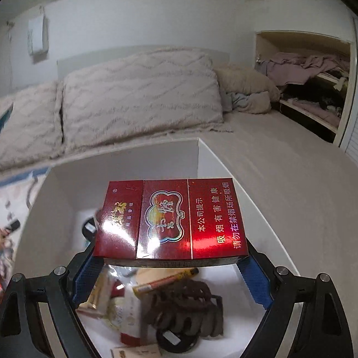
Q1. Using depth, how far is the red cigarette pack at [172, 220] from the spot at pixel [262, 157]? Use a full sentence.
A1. The spot at pixel [262, 157] lies at a distance from the red cigarette pack at [172, 220] of about 488mm.

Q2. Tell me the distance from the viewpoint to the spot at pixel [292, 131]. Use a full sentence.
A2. The z-distance from the camera to the spot at pixel [292, 131] is 699mm.

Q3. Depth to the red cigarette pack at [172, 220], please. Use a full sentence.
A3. The picture puts the red cigarette pack at [172, 220] at a depth of 95mm.

